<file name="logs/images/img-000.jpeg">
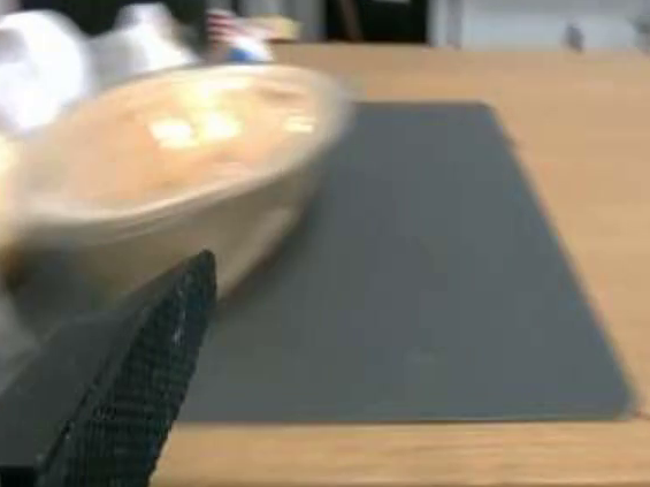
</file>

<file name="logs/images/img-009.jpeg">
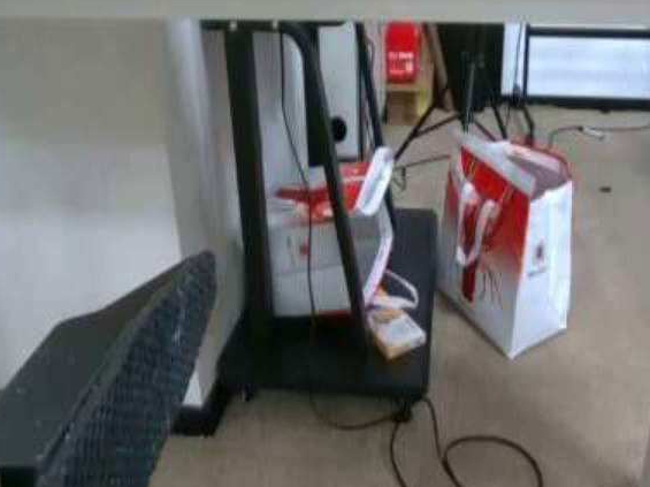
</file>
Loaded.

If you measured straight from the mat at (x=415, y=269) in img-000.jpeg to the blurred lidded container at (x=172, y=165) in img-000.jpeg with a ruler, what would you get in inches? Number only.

6.4

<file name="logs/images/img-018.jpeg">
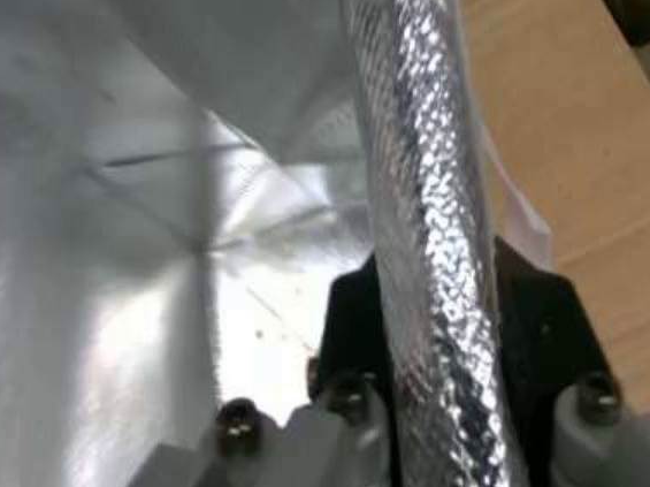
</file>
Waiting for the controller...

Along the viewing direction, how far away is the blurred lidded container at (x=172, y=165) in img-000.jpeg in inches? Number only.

14.6

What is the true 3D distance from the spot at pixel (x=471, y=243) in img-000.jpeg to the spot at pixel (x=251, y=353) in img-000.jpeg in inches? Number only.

6.0

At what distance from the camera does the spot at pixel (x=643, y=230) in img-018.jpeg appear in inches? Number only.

14.0

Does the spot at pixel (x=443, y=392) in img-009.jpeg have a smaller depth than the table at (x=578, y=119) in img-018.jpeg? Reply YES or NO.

NO

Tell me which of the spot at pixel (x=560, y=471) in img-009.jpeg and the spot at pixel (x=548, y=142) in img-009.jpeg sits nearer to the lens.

spot at pixel (x=560, y=471) in img-009.jpeg

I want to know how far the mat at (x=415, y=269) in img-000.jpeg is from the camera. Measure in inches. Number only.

12.9

